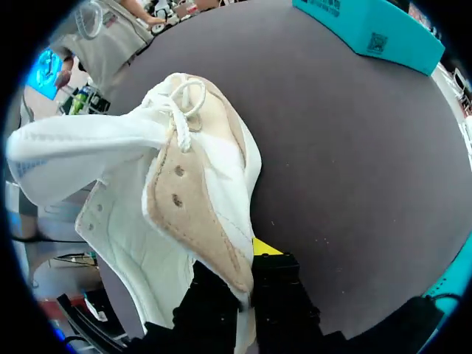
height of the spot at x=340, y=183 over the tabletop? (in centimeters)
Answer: 0.0
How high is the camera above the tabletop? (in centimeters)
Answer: 14.6
